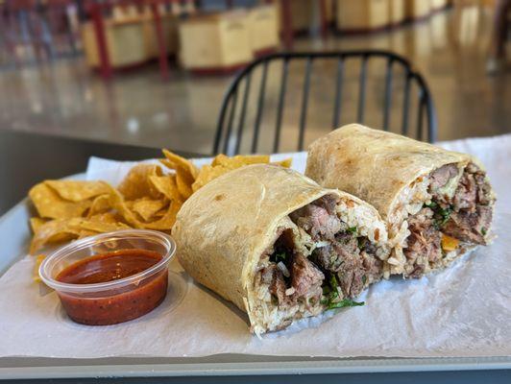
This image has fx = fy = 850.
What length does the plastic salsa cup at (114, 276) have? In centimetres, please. About 6.6 centimetres.
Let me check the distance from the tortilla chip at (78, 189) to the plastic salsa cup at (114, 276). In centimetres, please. About 10.6 centimetres.
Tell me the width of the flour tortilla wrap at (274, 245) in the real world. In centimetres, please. About 7.9 centimetres.
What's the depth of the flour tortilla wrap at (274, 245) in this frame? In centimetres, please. About 40.9 centimetres.
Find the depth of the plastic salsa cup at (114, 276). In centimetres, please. About 44.0 centimetres.
